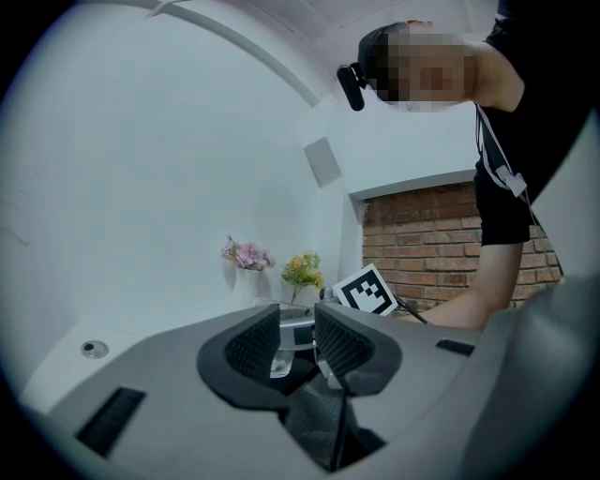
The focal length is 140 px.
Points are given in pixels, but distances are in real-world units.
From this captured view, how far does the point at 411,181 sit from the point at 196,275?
83.1cm

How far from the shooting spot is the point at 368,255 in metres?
0.672

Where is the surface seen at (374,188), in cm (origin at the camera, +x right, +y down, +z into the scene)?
(34.4, -23.0, 58.5)

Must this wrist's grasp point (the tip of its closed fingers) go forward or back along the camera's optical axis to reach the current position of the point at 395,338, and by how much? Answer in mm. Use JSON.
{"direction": "back", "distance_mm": 56}

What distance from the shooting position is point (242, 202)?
44.3 cm

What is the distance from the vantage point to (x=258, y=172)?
48.9cm

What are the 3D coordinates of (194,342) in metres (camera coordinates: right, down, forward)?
(-0.051, 0.051, 0.050)

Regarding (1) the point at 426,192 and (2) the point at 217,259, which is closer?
(2) the point at 217,259

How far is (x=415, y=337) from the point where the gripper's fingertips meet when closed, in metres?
0.078

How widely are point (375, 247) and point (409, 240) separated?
0.541 ft

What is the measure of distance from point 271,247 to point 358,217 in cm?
49.0

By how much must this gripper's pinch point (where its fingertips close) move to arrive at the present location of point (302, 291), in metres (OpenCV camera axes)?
(0.002, 0.146, 0.410)

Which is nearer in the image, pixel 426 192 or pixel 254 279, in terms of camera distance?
pixel 254 279

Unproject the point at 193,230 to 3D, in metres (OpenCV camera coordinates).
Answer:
(-0.290, -0.024, 0.335)

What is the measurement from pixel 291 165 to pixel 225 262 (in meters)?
0.498

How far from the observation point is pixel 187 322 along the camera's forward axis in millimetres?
296

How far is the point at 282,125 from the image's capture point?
585 mm

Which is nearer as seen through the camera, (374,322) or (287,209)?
(374,322)

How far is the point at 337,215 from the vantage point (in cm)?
63.1

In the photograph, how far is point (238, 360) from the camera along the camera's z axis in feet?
0.199

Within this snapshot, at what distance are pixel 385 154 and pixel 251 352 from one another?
2.668 feet

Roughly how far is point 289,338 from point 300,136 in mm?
854

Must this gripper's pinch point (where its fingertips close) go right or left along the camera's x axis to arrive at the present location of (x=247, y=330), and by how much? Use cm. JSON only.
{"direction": "left", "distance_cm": 3.8}

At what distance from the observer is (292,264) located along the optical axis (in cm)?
46.4

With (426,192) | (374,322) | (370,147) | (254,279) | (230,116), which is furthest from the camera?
(370,147)

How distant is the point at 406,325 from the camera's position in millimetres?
63

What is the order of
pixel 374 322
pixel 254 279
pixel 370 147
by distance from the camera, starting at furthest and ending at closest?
pixel 370 147 > pixel 254 279 > pixel 374 322
